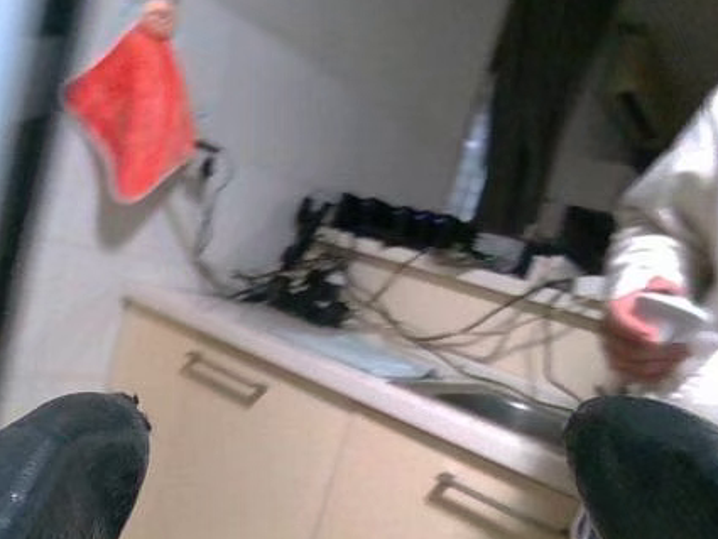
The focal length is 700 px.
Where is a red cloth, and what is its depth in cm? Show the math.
Pixel: (130, 100)
Edges: (109, 52), (169, 173)
Size in the image = √((169 - 109)² + (173 - 52)²) = 135 px
Physical size ≈ 20.7 cm
Distance = focal length · physical size / size in the image = 700 · 20.7 / 135 = 107.3 cm
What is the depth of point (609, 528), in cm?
9.2
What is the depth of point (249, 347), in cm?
110.6
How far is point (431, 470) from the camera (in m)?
0.951
